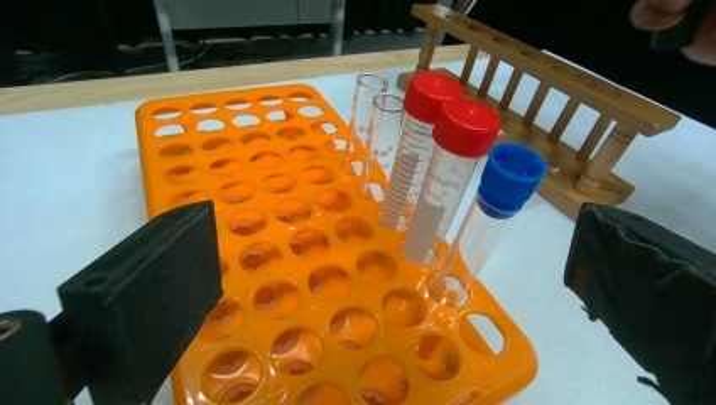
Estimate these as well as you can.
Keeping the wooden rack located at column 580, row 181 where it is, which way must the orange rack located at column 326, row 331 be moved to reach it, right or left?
Right
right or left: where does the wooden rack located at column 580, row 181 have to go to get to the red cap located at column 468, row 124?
Left
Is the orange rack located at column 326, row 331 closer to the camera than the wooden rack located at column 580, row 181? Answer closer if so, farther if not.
Closer
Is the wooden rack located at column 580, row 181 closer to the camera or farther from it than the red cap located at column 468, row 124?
Farther
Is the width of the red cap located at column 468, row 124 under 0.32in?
No
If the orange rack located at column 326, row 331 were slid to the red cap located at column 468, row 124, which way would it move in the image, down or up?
Up
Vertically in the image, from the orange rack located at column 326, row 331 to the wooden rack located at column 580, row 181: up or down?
Up
